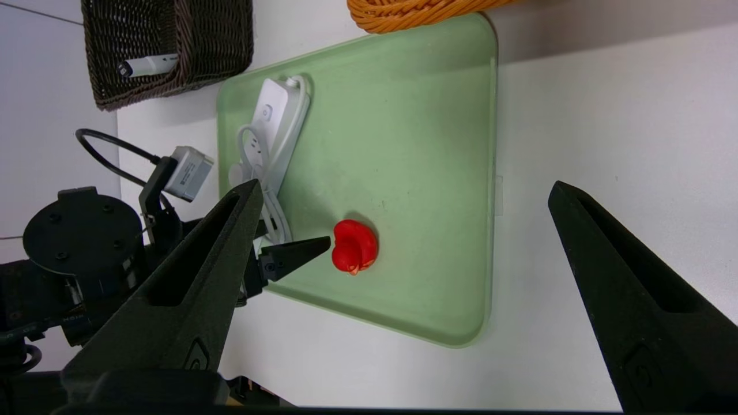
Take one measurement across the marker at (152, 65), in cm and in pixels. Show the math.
Real size ≈ 6.0 cm
Opposite edges: (116, 69), (176, 63)
Size in the image = √((176 - 116)² + (69 - 63)²) = 60 px
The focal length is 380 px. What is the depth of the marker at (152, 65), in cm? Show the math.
Depth = focal length × real size / size in the image = 380 × 6.0 / 60 = 38.0 cm
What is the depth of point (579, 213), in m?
0.10
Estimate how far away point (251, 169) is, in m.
0.41
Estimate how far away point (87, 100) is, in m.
0.73
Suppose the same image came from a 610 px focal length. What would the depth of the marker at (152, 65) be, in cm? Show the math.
Depth = focal length × real size / size in the image = 610 × 6.0 / 60 = 61.0 cm
